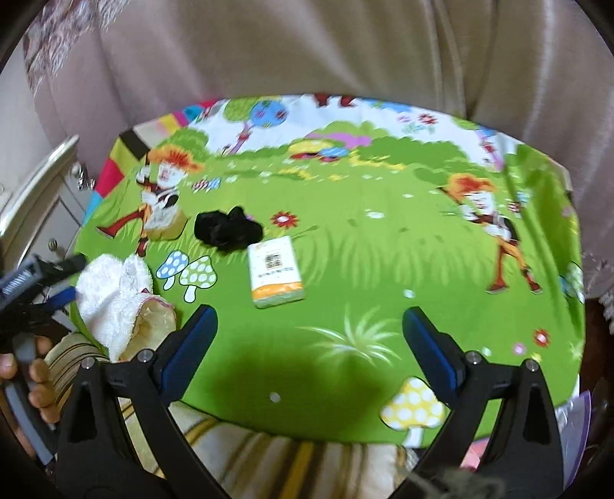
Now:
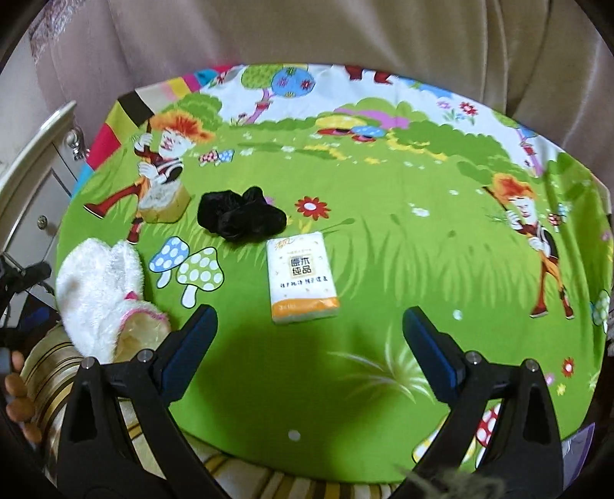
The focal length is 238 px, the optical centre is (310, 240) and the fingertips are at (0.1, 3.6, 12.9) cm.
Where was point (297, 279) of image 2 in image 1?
[270, 270]
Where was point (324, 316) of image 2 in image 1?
[293, 299]
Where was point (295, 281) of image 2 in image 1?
[269, 272]
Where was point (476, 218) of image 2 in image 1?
[429, 215]
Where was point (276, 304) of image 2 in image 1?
[255, 289]
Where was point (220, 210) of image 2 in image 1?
[211, 225]
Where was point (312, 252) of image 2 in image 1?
[281, 251]
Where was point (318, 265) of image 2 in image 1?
[286, 260]
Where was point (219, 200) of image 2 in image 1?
[210, 218]
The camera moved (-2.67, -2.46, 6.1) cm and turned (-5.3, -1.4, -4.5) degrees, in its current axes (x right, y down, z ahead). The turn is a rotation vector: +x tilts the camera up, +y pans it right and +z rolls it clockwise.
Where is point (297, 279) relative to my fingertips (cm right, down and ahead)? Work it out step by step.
Match in image 1: (270, 270)
Lens distortion: small
Corrected for the turn = (270, 270) rotated by (5.3, 1.4, 4.5) degrees = (275, 245)
Disparity in y = 245 - 279 = -34 px
Pixels from centre = 245 - 240 = 5 px
Depth = (focal length · move down - pixels from centre · move ahead) / disparity = (238 · (-2.46) - 5 · 6.1) / (-34) = (-585.48 - 30.5) / (-34) = -615.98 / (-34) = 18.1 cm
Right of the camera = (x - centre x) · depth / focal length = (297 - 310) · 18.1 / 238 = -1.0 cm
Down from the camera = (y - centre y) · depth / focal length = (279 - 240) · 18.1 / 238 = 3.0 cm
Offset = (right, down, depth) - fingertips = (-1.0, 3.0, 18.1) - (0.1, 3.6, 12.9) = (-1.1, -0.6, 5.2) cm
Would closing now pinch that exact spot? no
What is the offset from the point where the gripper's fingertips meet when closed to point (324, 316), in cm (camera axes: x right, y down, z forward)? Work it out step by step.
Match in image 1: (293, 299)
Lens distortion: small
Corrected for the turn = (293, 299) rotated by (5.3, 1.4, 4.5) degrees = (295, 275)
Disparity in y = 275 - 316 = -41 px
Pixels from centre = 275 - 240 = 35 px
Depth = (focal length · move down - pixels from centre · move ahead) / disparity = (238 · (-2.46) - 35 · 6.1) / (-41) = (-585.48 - 213.5) / (-41) = -798.98 / (-41) = 19.5 cm
Right of the camera ≈ 1.2 cm
Down from the camera ≈ 6.5 cm
Offset = (right, down, depth) - fingertips = (1.2, 6.5, 19.5) - (0.1, 3.6, 12.9) = (1.1, 2.9, 6.6) cm
Would closing now pinch that exact spot? no
